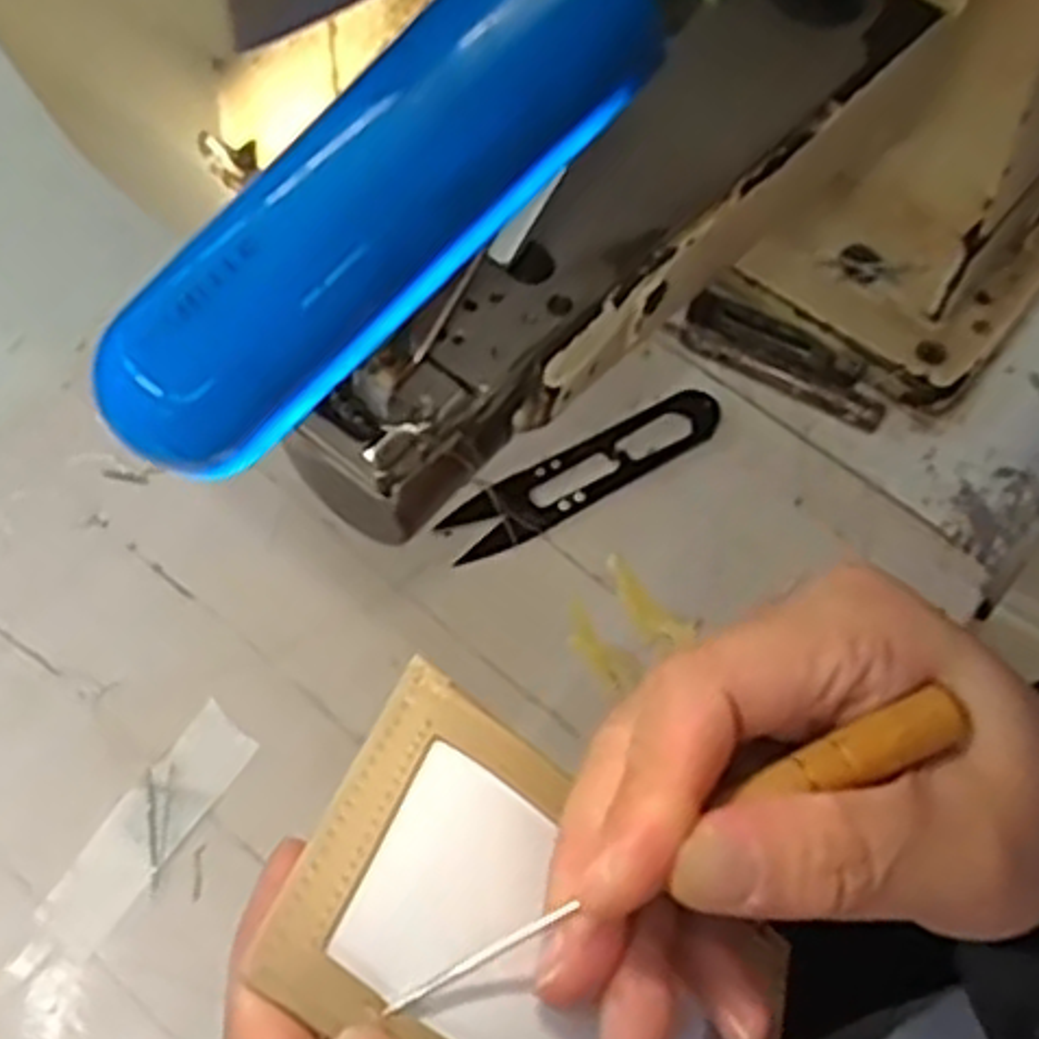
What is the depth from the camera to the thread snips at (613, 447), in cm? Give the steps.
Edges: (441, 534), (715, 398)
Actual size across the view ≈ 11.7 cm
Size in pixels = sqrt((715 - 441)^2 + (534 - 398)^2) = 306 px
Focal length ≈ 1220 px
Depth = focal length * actual size / size in pixels = 1220 * 11.7 / 306 = 46.6 cm
